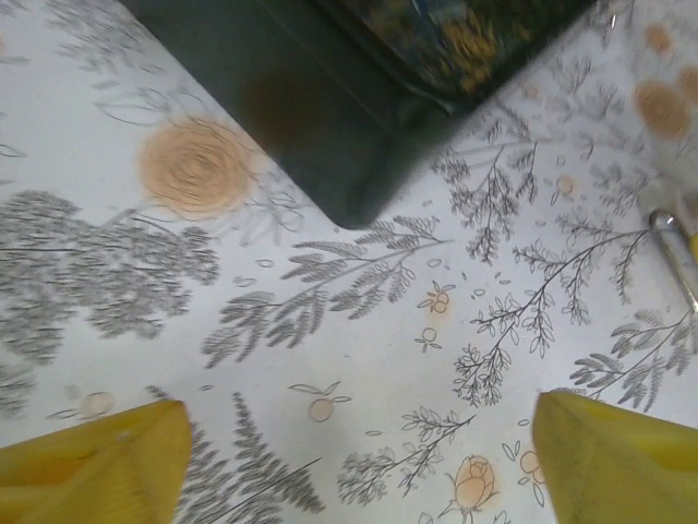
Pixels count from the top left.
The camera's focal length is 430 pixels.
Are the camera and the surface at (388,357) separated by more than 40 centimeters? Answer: no
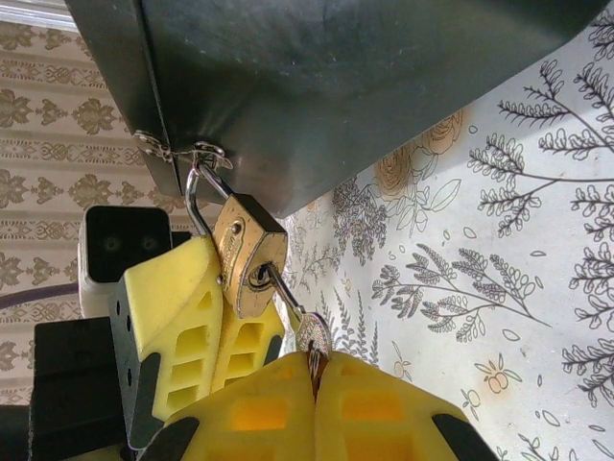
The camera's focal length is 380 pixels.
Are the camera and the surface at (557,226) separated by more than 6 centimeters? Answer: yes
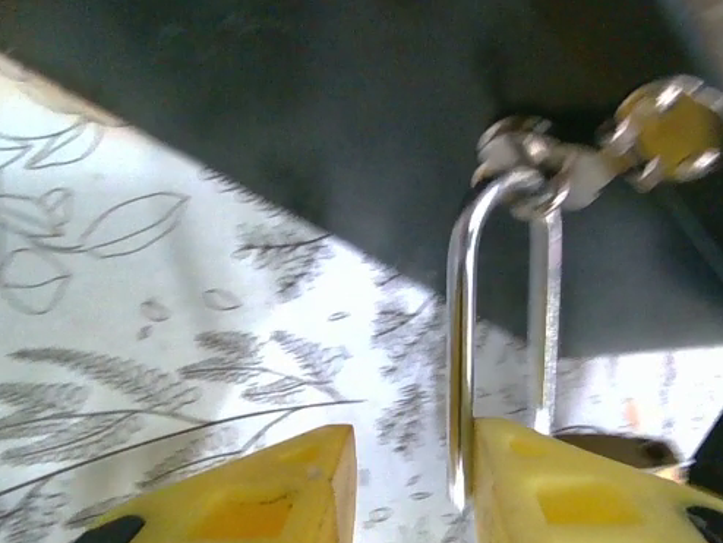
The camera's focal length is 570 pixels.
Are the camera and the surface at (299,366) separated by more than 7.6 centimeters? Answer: yes
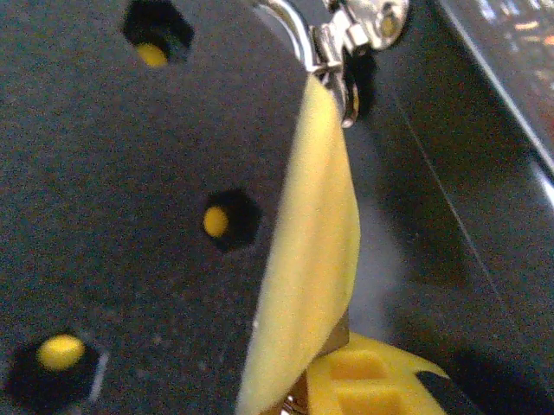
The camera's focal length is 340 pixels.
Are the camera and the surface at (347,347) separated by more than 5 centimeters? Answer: yes
